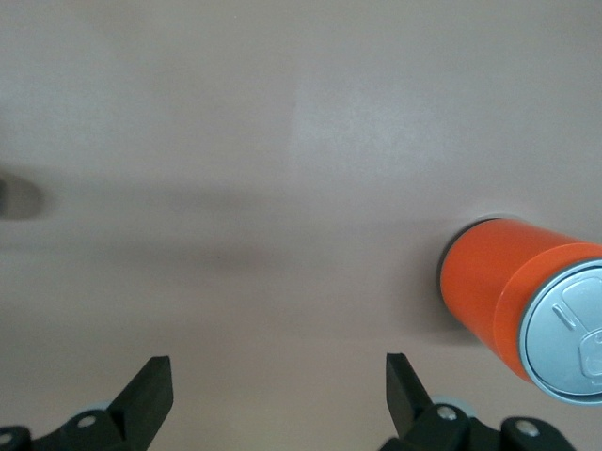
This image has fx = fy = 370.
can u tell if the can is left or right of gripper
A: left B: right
B
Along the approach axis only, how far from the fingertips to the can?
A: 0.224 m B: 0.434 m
A
